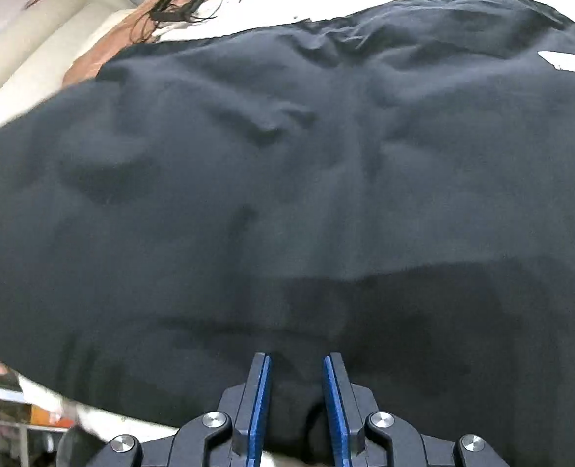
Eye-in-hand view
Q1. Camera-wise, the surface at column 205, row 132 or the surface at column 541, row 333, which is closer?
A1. The surface at column 541, row 333.

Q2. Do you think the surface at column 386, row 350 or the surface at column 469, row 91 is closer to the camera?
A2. The surface at column 386, row 350.

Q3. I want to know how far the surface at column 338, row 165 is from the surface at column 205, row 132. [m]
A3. 0.092 metres.

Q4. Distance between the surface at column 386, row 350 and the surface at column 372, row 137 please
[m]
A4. 0.115 metres.

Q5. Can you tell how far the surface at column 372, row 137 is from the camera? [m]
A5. 0.162 metres.

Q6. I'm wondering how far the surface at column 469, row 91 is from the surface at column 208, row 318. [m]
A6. 0.203 metres.

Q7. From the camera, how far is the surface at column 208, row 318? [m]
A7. 0.135 metres.

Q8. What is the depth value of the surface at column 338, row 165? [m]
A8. 0.159 metres.

